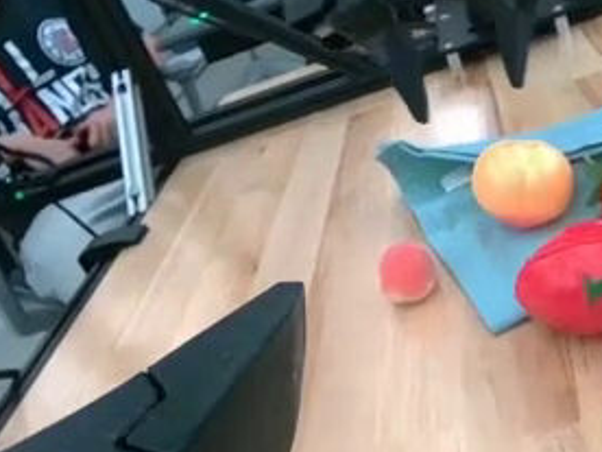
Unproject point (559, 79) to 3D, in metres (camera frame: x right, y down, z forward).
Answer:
(0.215, -0.121, 0.560)

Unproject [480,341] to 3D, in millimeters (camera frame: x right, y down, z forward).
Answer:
(88, 56, 337)

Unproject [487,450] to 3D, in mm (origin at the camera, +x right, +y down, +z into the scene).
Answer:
(76, 90, 283)

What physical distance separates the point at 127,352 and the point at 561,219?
0.290m

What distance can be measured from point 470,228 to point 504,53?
0.105m

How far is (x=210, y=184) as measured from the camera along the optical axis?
2.264 ft

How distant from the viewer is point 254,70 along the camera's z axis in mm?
886

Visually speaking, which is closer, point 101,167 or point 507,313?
point 507,313

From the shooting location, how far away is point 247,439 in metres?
0.077

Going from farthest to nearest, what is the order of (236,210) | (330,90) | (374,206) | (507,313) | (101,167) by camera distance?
(101,167)
(330,90)
(236,210)
(374,206)
(507,313)

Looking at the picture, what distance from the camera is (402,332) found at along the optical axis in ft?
1.214

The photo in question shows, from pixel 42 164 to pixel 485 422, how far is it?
71.0cm

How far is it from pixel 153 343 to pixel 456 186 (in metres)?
0.223

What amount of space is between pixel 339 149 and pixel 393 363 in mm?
311

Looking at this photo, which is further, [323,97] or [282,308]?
[323,97]

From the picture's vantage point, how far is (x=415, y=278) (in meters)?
0.382

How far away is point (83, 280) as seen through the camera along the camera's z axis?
2.045 ft

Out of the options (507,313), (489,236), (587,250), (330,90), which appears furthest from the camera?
(330,90)

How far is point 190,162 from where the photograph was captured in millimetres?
768

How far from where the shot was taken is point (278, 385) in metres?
0.088

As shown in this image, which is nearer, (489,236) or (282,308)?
(282,308)

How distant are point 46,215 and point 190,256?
0.344 metres

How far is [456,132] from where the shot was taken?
561mm
